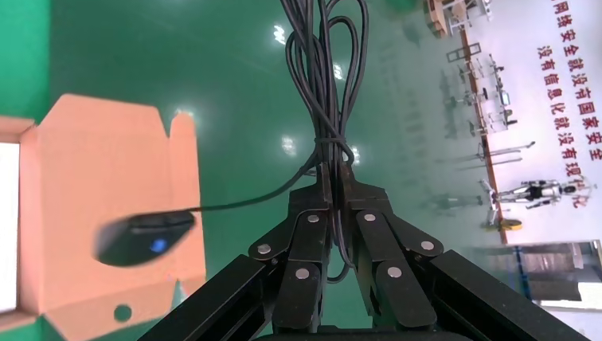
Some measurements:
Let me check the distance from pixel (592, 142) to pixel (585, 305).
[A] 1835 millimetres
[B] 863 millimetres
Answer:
A
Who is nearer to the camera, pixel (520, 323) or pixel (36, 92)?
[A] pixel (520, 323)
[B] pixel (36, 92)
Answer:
A
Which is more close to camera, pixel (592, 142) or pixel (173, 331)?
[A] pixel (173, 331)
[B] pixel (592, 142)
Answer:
A
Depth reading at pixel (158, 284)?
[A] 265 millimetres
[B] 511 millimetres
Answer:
B
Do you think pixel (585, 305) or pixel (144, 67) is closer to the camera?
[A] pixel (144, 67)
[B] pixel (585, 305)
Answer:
A
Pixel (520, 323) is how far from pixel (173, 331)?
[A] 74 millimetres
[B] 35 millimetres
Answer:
A
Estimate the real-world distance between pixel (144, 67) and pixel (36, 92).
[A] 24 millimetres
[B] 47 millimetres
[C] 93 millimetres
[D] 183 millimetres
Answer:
D
